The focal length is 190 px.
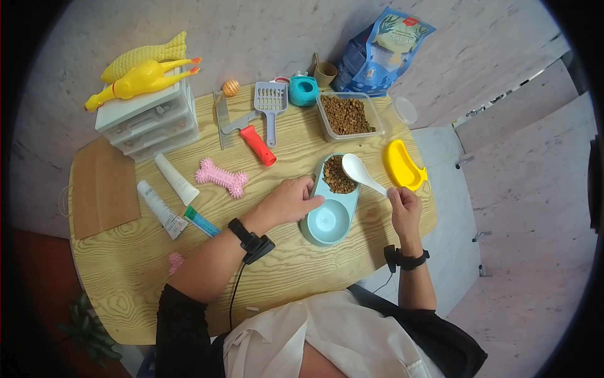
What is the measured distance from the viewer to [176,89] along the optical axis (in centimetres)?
23.9

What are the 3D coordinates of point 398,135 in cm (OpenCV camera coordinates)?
(29.9, -15.7, 56.9)

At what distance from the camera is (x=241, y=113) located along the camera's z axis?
451 mm

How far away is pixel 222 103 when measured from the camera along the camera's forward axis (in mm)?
436

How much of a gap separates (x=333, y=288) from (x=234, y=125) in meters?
0.46

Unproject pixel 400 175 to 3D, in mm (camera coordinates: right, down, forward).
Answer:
(276, -25, 526)

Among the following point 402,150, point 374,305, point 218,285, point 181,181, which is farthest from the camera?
point 402,150

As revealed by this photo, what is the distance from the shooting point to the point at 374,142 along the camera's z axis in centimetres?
53.7

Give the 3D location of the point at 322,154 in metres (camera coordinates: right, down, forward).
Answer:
(0.038, -0.075, 0.482)

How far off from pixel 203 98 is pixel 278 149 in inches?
10.24

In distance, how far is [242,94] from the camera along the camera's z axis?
0.47 m

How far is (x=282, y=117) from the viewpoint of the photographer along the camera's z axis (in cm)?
48.0

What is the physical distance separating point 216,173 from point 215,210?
0.260 feet

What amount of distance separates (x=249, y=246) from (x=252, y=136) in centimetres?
24.2

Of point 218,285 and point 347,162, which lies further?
point 347,162

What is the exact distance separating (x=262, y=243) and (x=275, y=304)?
0.16 meters

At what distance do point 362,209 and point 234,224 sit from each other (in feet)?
1.02

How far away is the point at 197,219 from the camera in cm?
36.4

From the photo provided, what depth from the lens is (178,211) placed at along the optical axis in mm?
357

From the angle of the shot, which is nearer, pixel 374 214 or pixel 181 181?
pixel 181 181

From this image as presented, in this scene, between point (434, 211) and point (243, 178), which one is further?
point (434, 211)

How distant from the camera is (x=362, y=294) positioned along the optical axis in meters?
0.46

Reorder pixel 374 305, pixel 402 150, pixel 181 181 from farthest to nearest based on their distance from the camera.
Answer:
pixel 402 150 → pixel 374 305 → pixel 181 181
